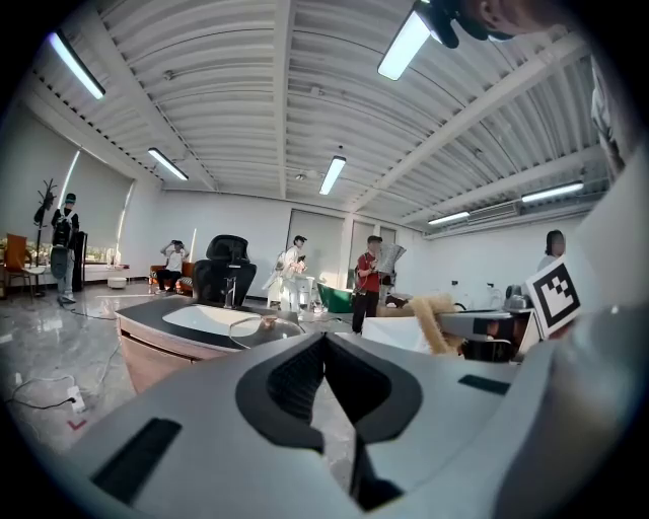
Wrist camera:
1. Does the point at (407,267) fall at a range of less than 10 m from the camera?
yes
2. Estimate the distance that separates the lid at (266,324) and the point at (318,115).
about 2.26 m
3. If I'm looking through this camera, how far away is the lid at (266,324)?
about 0.55 m
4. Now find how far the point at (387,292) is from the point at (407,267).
about 1.31 m
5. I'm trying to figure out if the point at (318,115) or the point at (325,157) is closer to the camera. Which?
the point at (318,115)
